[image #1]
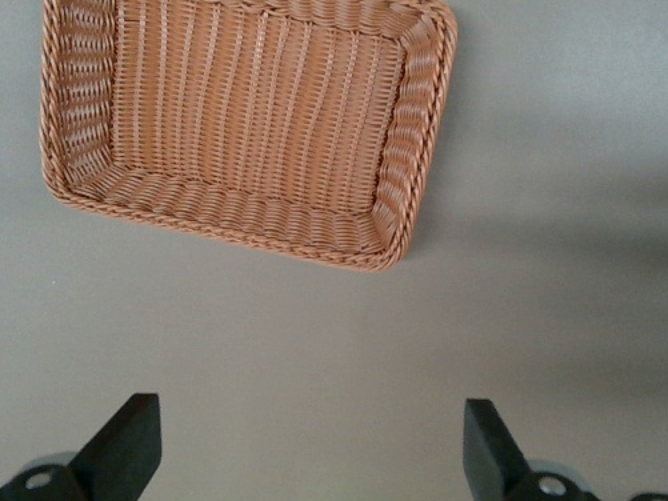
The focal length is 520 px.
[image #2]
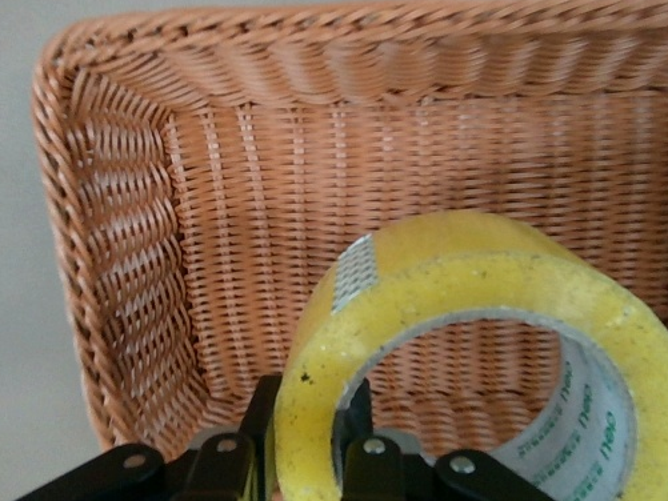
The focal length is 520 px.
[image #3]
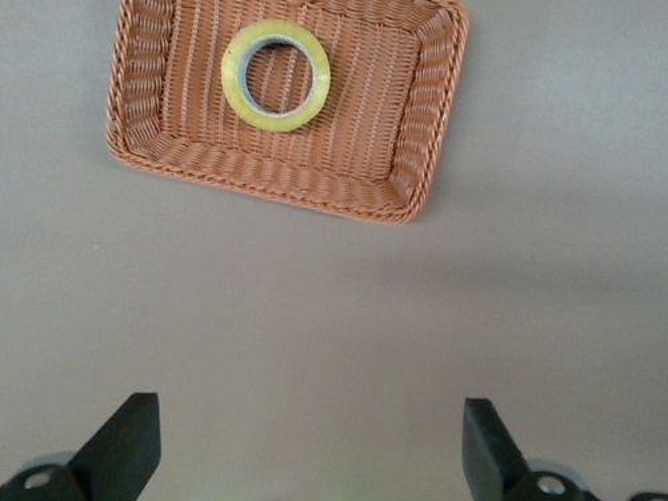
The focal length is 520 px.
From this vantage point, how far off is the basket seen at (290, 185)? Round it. I'd say 57 centimetres.
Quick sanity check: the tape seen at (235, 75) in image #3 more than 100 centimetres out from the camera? No
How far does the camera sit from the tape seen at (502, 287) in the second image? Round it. Close to 12 centimetres.
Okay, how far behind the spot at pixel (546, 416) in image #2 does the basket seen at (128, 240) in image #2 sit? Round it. 8 centimetres farther.
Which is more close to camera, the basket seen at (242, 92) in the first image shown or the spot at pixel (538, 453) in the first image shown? The basket seen at (242, 92) in the first image shown, I think.
